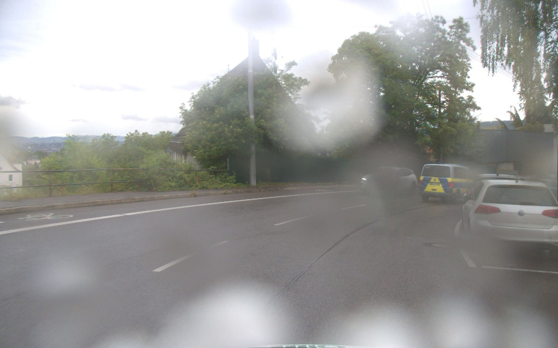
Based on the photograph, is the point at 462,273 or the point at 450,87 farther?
the point at 450,87

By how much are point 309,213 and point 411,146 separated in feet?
91.2

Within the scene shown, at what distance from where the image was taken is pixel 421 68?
41925 millimetres

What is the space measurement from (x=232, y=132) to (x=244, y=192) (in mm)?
3668

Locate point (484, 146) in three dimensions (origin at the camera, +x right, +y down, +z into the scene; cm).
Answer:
(2235, -257, 5209)

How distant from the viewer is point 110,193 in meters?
16.8

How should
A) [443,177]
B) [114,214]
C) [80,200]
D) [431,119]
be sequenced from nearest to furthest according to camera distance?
[114,214] → [80,200] → [443,177] → [431,119]

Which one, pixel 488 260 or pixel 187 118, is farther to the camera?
pixel 187 118

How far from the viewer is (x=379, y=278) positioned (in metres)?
6.83

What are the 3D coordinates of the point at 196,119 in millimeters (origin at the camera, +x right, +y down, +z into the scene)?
(-4983, -2846, 26770)

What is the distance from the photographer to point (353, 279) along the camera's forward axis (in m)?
6.71

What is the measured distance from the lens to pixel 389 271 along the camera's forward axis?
733cm

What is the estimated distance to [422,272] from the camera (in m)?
7.38

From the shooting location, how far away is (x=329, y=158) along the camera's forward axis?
34.0m

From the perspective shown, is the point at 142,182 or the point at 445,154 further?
the point at 445,154

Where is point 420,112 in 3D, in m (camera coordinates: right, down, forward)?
(12.10, -4.90, 41.29)

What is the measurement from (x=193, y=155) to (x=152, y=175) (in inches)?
281

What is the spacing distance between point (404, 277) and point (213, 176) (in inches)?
691

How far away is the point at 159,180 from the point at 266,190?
271 inches

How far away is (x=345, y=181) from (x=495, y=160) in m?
26.2

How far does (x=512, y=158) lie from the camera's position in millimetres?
54570

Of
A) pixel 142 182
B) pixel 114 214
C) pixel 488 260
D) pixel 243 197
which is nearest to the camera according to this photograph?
pixel 488 260

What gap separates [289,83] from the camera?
1176 inches
